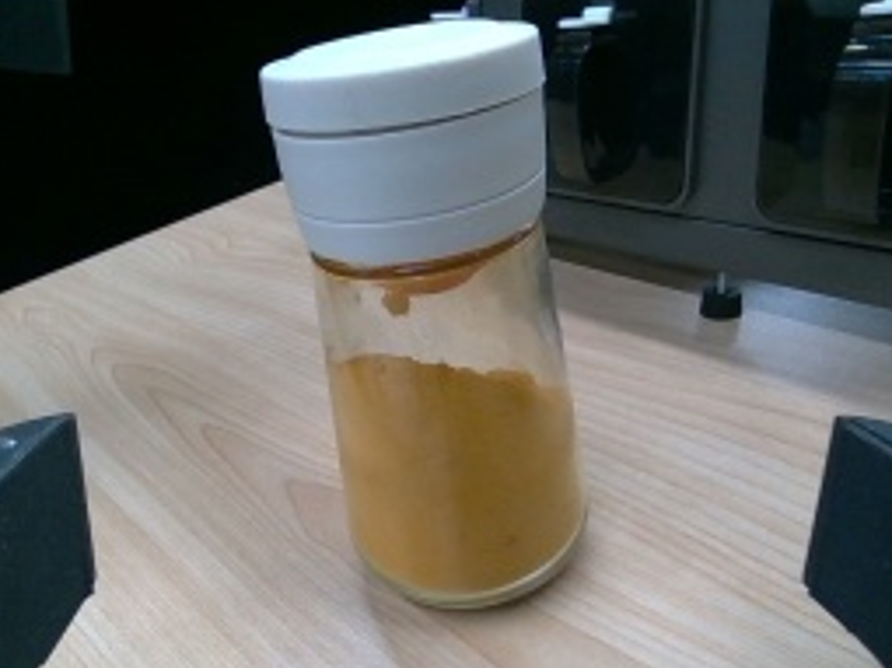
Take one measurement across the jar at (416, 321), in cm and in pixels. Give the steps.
Actual size ≈ 5.2 cm
Endpoints: (323, 337), (554, 298)
Size in the image = sqrt((554 - 323)^2 + (337 - 298)^2) = 234 px
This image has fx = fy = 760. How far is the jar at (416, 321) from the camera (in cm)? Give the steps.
Depth = focal length * actual size / size in the image = 760 * 5.2 / 234 = 16.9 cm
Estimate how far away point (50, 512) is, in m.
0.080
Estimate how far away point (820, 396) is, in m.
0.246
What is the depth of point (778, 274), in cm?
27.0
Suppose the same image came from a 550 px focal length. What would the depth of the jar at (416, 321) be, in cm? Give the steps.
Depth = focal length * actual size / size in the image = 550 * 5.2 / 234 = 12.2 cm
